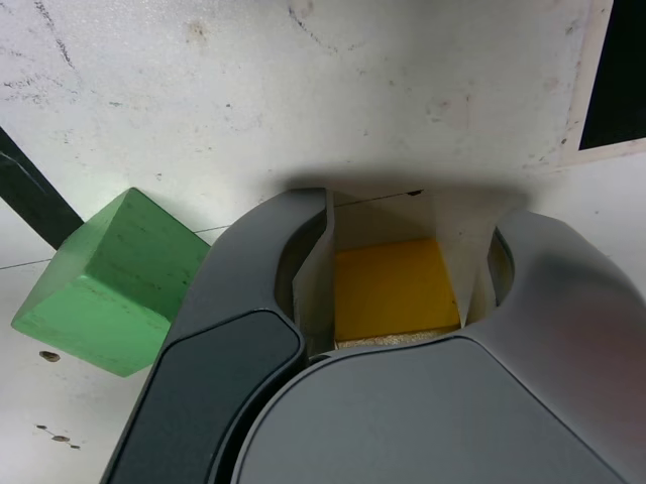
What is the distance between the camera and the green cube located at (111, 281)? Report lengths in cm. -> Roughly 10.5 cm
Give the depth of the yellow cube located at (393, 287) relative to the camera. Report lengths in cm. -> Roughly 12.8 cm
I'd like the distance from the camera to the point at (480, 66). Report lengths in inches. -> Roughly 4.0 in
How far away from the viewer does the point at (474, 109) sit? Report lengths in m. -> Roughly 0.109 m
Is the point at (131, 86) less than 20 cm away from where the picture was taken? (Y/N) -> Y
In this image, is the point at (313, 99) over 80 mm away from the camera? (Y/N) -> Y
